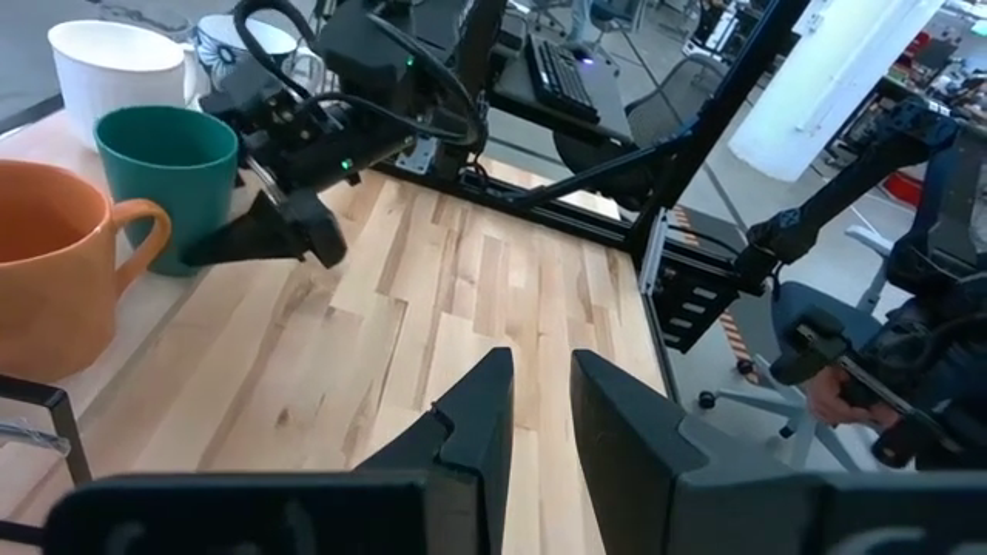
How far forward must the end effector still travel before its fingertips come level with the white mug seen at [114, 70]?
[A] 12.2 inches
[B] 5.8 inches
[A] 12.2 inches
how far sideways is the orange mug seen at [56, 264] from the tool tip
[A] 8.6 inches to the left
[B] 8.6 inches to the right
[A] 8.6 inches to the left
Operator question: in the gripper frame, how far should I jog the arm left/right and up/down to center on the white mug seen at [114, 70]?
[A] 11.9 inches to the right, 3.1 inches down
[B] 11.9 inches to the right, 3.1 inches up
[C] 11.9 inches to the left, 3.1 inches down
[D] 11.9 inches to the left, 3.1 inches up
[D] 11.9 inches to the left, 3.1 inches up
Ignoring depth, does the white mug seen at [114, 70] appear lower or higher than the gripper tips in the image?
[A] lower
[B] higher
[B] higher
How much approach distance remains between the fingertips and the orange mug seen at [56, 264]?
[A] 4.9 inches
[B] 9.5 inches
[A] 4.9 inches
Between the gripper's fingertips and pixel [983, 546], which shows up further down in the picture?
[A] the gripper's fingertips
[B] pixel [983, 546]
[B] pixel [983, 546]
